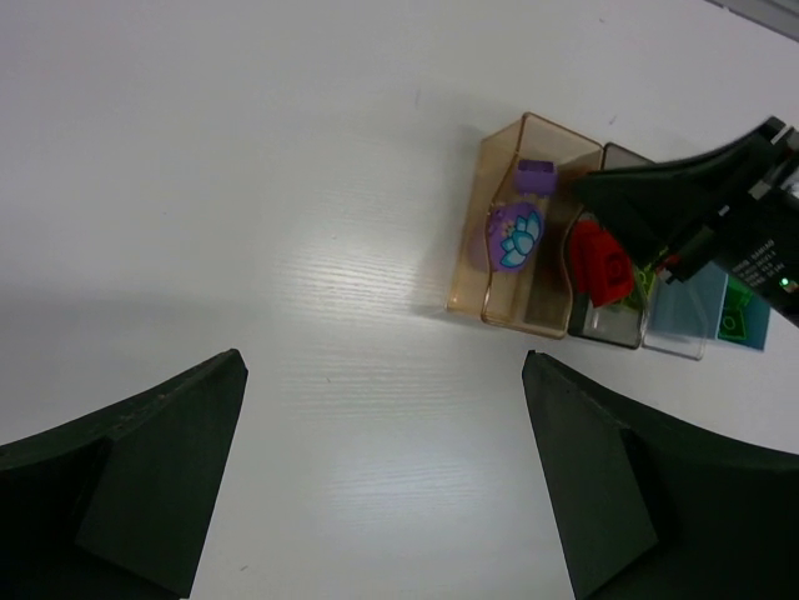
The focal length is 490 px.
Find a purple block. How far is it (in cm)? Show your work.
Location: (537, 175)
Endpoints: (536, 160), (536, 194)
Size in pixels = 194 - 160 = 34 px
True size ≈ 2.7 cm
Distance = focal length · true size / size in pixels = 490 · 2.7 / 34 = 38.9 cm
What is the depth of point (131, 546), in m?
0.089
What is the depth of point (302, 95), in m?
0.360
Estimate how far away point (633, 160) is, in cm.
40.6
